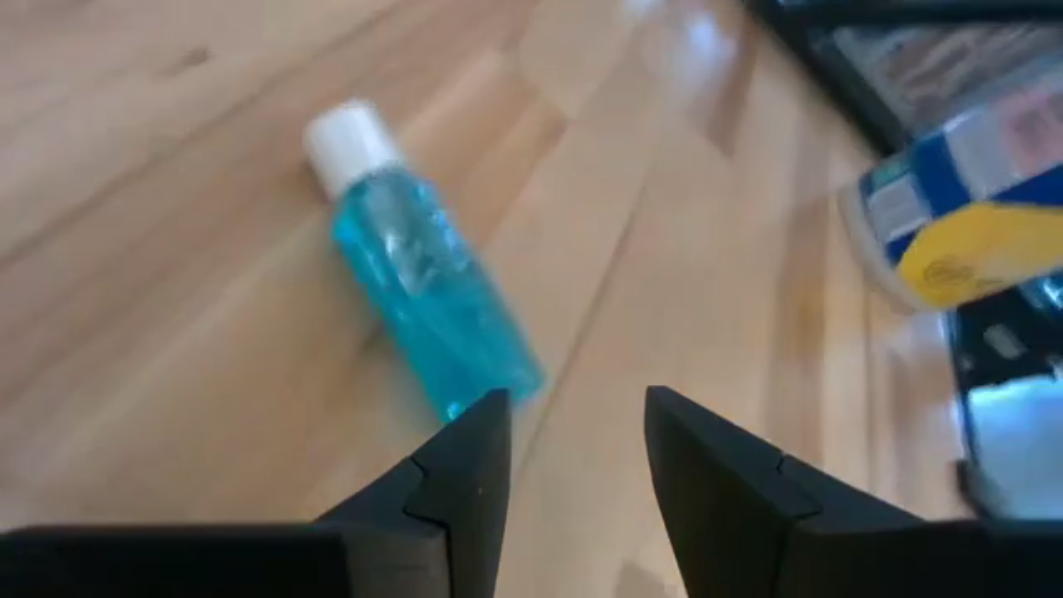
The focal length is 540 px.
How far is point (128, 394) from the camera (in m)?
0.108
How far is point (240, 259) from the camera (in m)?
0.131
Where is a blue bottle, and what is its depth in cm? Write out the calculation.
Location: (404, 248)
Endpoints: (366, 291), (458, 236)
Apparent span = sqrt((458 - 366)**2 + (291 - 236)**2) = 107 px
Actual span ~ 2.9 cm
Distance from the camera = focal length * actual span / apparent span = 540 * 2.9 / 107 = 14.6 cm
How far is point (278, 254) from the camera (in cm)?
13.7
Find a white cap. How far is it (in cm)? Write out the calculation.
Location: (352, 148)
Endpoints: (313, 165), (386, 126)
Apparent span = sqrt((386 - 313)**2 + (165 - 126)**2) = 83 px
Actual span ~ 2.2 cm
Distance from the camera = focal length * actual span / apparent span = 540 * 2.2 / 83 = 14.3 cm
